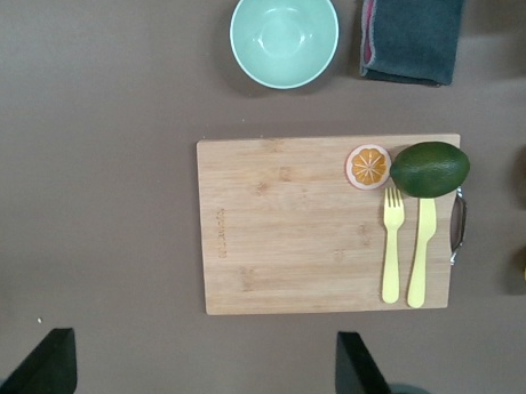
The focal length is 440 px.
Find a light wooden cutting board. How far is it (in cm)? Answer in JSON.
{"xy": [328, 224], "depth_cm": 57.1}
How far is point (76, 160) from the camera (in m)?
0.576
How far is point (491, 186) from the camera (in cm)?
57.3
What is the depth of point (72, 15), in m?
0.538
